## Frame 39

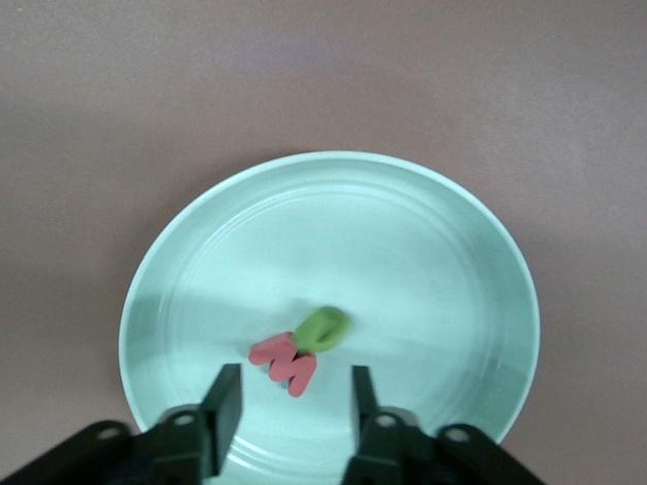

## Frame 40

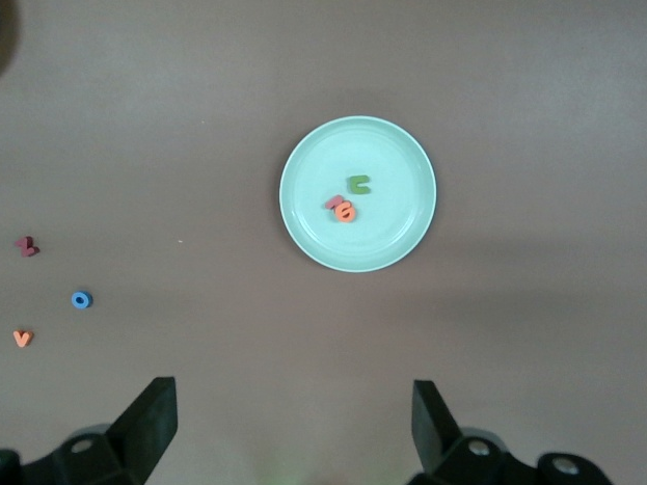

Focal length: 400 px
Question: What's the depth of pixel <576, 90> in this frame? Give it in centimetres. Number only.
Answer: 49.6

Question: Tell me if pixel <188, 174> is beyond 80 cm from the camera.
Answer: nope

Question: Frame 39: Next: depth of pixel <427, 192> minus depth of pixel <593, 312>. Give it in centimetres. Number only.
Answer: -4.2

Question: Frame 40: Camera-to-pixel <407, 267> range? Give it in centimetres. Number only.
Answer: 55.5

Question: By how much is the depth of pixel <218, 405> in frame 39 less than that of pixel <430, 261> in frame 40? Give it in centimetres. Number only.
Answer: 42.5

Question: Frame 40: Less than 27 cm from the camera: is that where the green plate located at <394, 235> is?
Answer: nope

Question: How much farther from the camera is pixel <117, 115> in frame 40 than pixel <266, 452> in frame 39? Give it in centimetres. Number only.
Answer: 29.4

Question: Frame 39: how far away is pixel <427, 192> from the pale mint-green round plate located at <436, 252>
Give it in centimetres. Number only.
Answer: 3.5

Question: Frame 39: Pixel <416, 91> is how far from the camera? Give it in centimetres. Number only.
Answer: 18.6

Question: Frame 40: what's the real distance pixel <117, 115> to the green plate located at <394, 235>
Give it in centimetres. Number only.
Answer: 39.2

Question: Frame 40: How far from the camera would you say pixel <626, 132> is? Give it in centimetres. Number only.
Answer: 50.6

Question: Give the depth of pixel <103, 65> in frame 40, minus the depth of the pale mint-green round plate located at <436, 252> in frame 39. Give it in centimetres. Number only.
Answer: 30.4

